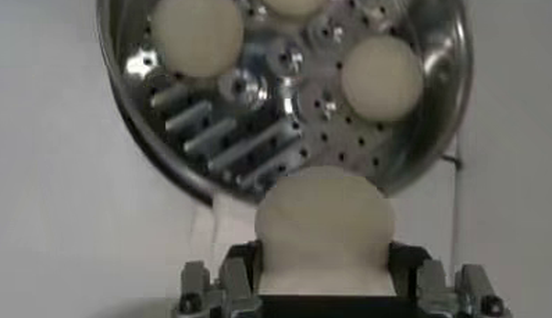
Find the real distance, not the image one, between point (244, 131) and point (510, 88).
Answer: 35.0 cm
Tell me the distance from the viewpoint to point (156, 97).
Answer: 37.9 cm
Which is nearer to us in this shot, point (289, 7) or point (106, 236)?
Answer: point (289, 7)
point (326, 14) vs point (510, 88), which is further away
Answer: point (510, 88)
